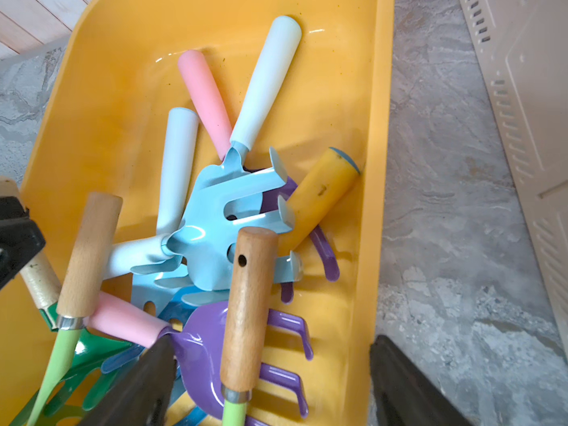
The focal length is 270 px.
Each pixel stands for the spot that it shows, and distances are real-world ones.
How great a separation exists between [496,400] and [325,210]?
4.90 inches

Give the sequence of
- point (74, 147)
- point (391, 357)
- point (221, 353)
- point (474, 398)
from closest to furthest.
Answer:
point (391, 357)
point (221, 353)
point (474, 398)
point (74, 147)

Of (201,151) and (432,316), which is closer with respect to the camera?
(432,316)

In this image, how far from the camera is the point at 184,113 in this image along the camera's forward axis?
0.211 meters

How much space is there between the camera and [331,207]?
164 millimetres

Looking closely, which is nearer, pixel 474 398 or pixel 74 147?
pixel 474 398

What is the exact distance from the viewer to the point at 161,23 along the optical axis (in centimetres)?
22.5

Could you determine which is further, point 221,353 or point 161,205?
point 161,205

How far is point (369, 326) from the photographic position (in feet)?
0.325

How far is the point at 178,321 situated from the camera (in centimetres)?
18.2

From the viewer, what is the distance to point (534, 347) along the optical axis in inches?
5.73

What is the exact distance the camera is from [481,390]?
14.9 cm

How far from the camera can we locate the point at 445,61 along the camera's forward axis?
0.183 m

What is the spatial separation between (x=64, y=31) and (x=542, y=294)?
62.6cm

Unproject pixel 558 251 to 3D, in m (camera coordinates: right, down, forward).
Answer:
(0.129, 0.016, 0.133)

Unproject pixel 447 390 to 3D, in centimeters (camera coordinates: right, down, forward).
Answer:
(8.7, 8.9, 15.3)

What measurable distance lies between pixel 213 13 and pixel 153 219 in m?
0.167

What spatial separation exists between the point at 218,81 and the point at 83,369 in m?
0.220

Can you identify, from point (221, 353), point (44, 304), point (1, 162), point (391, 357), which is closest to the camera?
point (391, 357)

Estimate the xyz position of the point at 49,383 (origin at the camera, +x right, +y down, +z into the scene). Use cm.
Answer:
(-14.0, 9.5, 16.1)

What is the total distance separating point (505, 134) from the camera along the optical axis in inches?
6.25

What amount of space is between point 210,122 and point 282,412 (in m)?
0.193

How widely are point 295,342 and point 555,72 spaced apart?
0.600 ft
